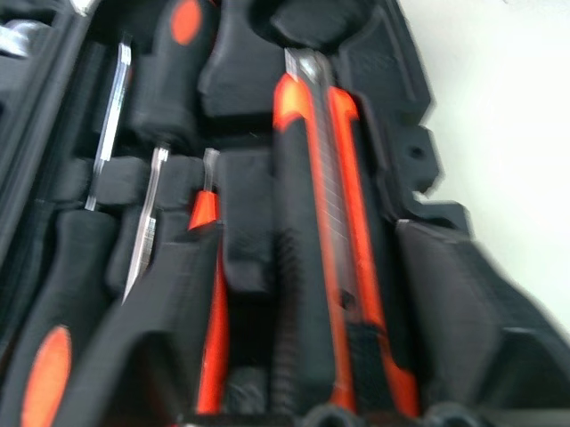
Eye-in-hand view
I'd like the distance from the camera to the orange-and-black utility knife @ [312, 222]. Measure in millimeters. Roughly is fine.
In camera coordinates, the orange-and-black utility knife @ [312, 222] has a depth of 100 millimeters.
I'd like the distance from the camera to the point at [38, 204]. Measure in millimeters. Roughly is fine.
In camera coordinates, the point at [38, 204] has a depth of 122 millimeters.
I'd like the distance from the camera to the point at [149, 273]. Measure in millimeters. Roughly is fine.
In camera coordinates, the point at [149, 273] has a depth of 75 millimeters.
